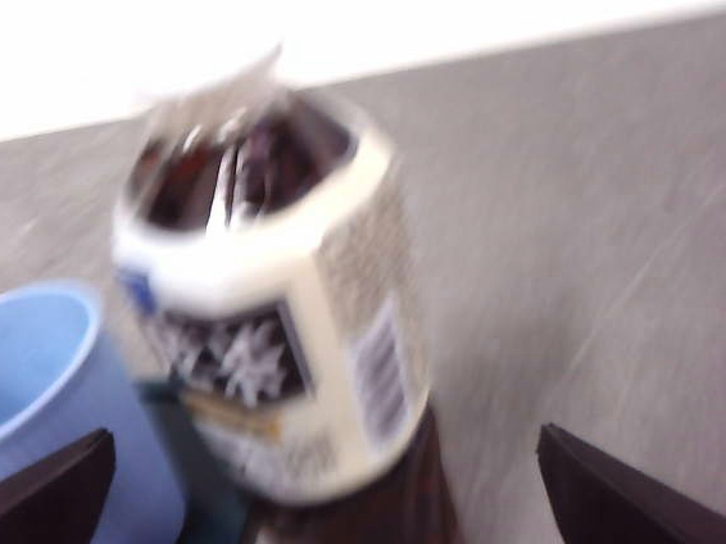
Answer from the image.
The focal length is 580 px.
[request] I need to point straight at the blurred dark tea bottle at (290,332). How much left/right, how much up/down?
[reply] Left by 8 mm; up by 25 mm
